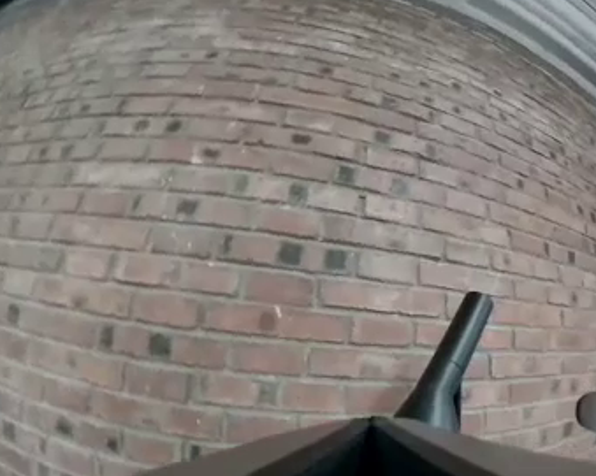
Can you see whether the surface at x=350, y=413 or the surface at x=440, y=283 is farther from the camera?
surface at x=440, y=283

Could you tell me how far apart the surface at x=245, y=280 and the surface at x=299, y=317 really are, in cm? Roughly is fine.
11

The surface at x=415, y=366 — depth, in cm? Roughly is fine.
39

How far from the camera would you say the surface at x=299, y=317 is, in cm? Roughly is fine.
42

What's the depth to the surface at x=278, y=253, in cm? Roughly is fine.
46

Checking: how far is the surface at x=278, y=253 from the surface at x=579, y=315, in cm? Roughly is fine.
78

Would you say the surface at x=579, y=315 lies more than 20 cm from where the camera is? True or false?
true

